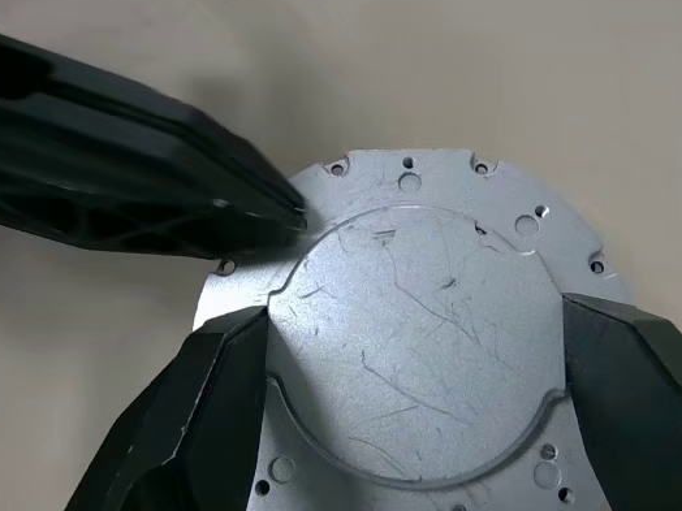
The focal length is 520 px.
Determine the distance from the round silver disc at column 411, row 341 to the point at column 268, row 315.
Answer:
roughly 28 mm
What distance is there between the point at column 77, row 204 and the point at column 262, row 83?
Answer:
roughly 90 mm
For the round silver disc at column 411, row 341 and the point at column 661, row 405, how much farther from the camera is the first?
Answer:
roughly 29 mm
How far from the point at column 514, row 373 is the point at column 661, row 405?
Answer:
roughly 28 mm
I need to know if the point at column 514, row 373 is closer than 60 mm to the camera.
Answer:
no
